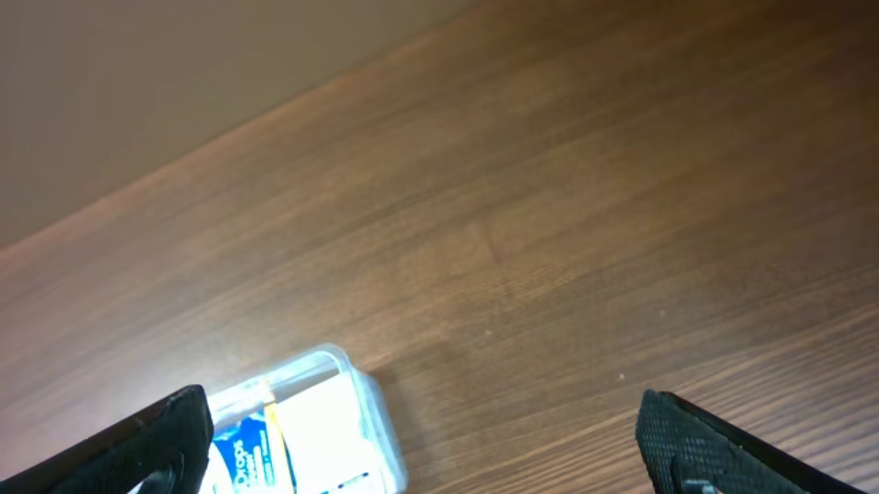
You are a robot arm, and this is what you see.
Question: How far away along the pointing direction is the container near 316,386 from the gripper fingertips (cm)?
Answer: 23.5 cm

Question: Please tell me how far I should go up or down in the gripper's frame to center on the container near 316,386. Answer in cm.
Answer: down 20.7 cm

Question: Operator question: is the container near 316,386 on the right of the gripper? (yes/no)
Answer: no

